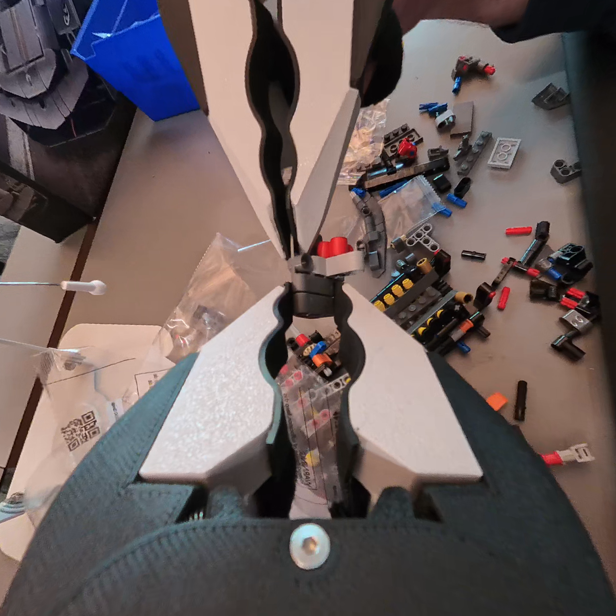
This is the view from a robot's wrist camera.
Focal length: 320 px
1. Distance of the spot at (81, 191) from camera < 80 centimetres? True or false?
true
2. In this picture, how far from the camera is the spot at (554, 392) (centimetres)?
19.0 centimetres
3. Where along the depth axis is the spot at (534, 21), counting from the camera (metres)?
0.207 metres
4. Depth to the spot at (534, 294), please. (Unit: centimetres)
20.7 centimetres
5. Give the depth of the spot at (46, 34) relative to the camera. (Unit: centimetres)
38.3 centimetres
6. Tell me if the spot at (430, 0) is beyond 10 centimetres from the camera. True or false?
true
